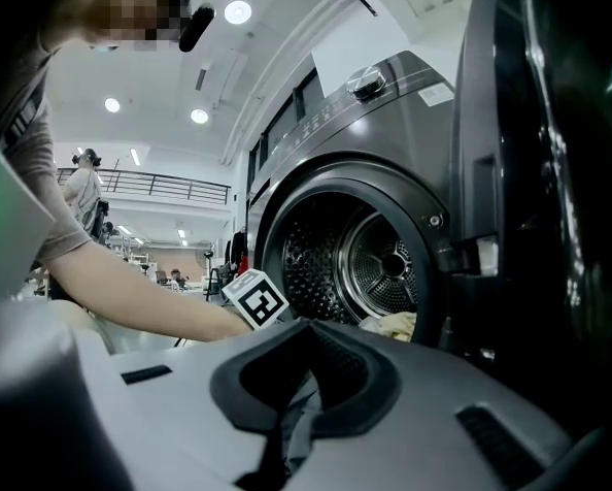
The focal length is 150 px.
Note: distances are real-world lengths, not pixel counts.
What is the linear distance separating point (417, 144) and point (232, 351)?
0.236 metres

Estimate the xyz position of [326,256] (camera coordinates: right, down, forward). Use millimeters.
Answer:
(89, 48, 683)

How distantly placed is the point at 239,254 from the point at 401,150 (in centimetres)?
331.4

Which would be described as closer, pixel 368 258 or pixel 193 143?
pixel 368 258

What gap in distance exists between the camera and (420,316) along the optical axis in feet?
0.447

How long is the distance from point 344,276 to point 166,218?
5.729 metres

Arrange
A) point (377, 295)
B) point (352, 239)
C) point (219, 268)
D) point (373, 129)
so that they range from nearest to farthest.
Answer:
point (373, 129) → point (377, 295) → point (352, 239) → point (219, 268)

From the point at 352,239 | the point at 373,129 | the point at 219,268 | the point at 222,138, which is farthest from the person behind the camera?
the point at 222,138

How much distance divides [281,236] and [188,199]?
529.9 centimetres

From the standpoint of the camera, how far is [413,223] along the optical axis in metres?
0.149

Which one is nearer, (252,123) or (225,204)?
(252,123)

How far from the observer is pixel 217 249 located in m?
4.328

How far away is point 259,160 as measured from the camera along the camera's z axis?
3938 mm

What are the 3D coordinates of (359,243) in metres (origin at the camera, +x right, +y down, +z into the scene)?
(0.252, -0.007, 0.714)

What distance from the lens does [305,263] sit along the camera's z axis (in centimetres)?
58.3

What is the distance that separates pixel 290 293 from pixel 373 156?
47.0 centimetres

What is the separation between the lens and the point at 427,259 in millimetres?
137

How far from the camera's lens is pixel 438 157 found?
11.6 centimetres

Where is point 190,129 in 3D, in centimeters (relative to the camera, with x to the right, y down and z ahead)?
(-362.1, -358.3, 349.1)

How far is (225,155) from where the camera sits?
473.3 centimetres

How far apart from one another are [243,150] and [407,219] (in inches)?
225.02

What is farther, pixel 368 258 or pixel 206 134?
pixel 206 134

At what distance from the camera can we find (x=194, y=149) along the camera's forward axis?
4.194 meters
